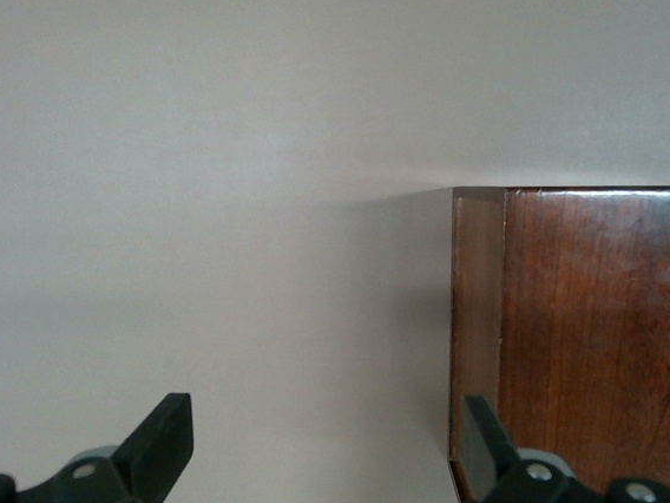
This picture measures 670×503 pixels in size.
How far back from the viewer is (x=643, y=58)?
19.41 inches

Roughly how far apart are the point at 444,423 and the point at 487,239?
297 millimetres

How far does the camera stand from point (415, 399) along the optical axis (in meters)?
0.57

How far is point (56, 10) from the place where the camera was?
542 millimetres

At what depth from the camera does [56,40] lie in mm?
546

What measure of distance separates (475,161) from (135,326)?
1.522ft

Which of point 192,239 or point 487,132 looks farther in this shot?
point 192,239

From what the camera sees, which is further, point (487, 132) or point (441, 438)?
point (441, 438)

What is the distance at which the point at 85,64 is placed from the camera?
54.7 centimetres

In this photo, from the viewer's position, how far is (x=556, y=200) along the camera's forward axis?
0.32 m

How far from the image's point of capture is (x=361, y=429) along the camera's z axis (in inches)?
22.74

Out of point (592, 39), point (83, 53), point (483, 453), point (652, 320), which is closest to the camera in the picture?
point (483, 453)

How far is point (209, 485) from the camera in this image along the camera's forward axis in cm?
60.5

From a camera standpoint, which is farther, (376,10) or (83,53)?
(83,53)

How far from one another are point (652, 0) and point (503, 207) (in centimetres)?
37.3

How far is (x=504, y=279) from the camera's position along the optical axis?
1.079 ft

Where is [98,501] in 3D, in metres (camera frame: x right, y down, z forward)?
(-0.048, 0.051, 0.096)

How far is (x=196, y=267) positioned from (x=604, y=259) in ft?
1.45

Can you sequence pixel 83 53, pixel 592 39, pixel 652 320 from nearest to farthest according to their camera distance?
pixel 652 320 < pixel 592 39 < pixel 83 53

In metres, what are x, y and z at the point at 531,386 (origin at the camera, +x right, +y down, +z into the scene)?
(0.148, 0.102, 0.338)

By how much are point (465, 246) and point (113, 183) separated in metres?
0.42

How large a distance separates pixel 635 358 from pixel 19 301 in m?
0.68

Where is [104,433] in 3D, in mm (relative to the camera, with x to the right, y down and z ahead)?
(-299, 237, 607)
